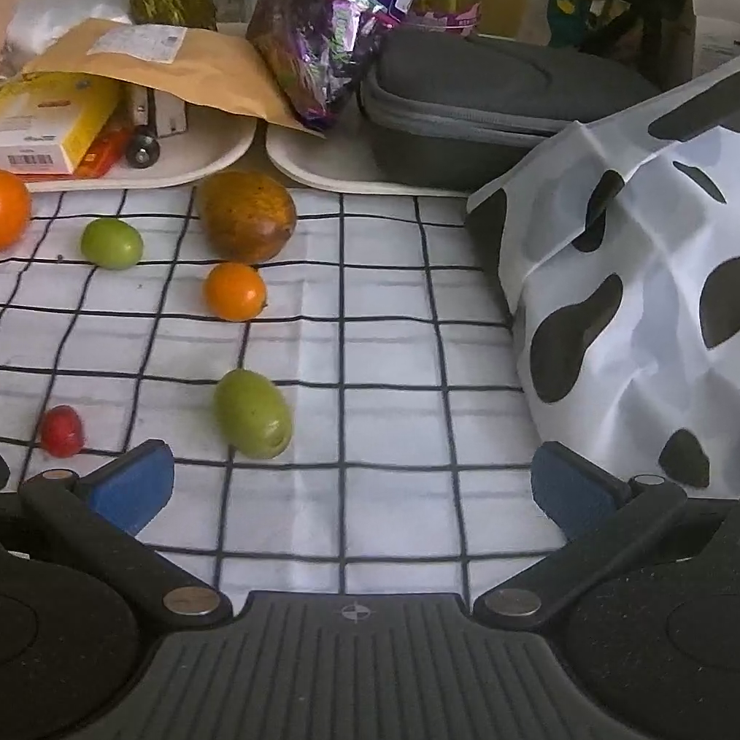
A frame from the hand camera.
How wide must the gripper open to fit around the green fruit at pixel 253,416?
a: 29 mm
b: 10 mm
c: 17 mm
d: 6 mm
a
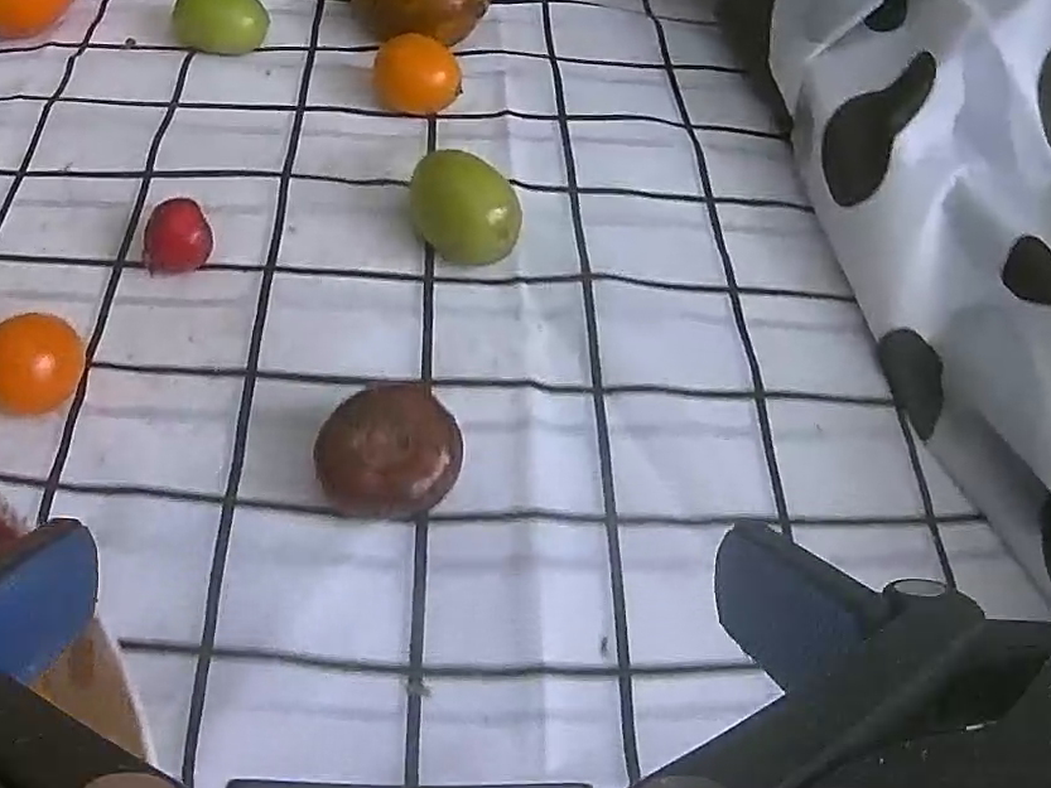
How wide must the gripper open to fit around the brown fruit at pixel 390,449?
a: 54 mm
b: 34 mm
b
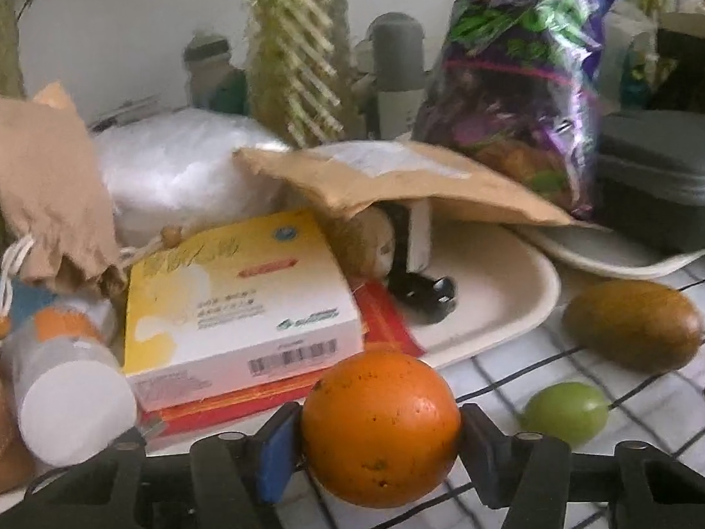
How wide must the gripper open to fit around the big orange at pixel 380,422?
a: 45 mm
b: 27 mm
a
